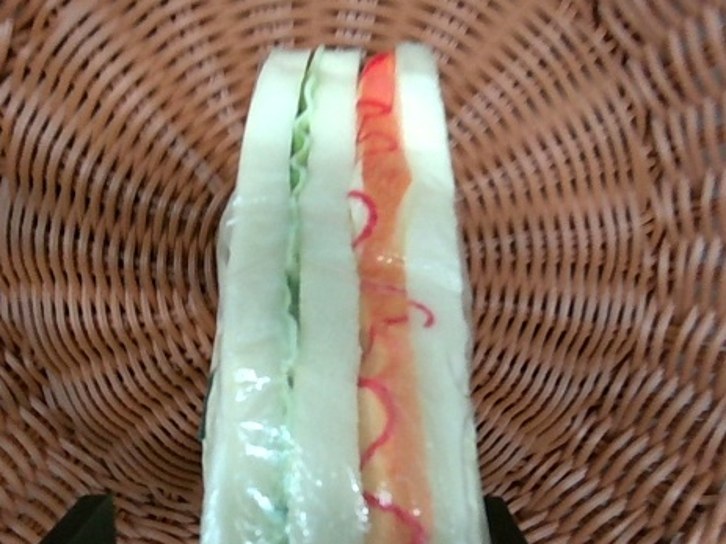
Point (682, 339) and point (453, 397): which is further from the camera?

point (682, 339)

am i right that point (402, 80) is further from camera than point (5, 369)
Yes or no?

no

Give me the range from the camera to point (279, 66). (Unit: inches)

6.5

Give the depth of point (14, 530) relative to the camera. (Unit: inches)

7.3

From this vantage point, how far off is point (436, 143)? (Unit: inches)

6.0

